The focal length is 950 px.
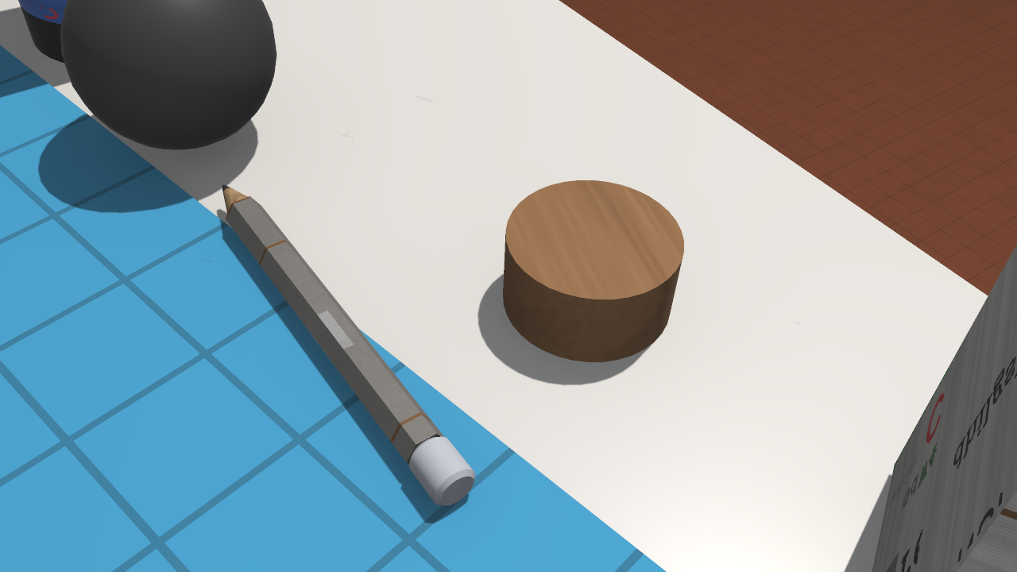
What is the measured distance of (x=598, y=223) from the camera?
232mm

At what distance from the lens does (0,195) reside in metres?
0.26

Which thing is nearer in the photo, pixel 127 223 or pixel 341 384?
pixel 341 384

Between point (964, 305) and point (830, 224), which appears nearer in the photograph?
point (964, 305)

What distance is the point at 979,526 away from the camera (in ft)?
0.41

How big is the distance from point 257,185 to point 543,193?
8.7 centimetres

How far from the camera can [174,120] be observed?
0.824 ft

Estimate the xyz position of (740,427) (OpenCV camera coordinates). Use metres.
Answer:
(0.053, 0.032, 0.217)

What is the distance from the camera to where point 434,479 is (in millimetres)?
192

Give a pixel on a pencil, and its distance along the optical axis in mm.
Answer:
(352, 354), 213 mm

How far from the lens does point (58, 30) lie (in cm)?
30.4

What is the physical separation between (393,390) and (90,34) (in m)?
0.12

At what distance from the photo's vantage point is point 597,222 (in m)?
0.23

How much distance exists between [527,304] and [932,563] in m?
0.11

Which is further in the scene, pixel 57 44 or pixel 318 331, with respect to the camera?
pixel 57 44

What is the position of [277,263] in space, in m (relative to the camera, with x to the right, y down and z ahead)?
(-0.057, -0.006, 0.234)

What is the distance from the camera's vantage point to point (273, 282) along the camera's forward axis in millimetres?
235

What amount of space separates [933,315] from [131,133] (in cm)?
21.7
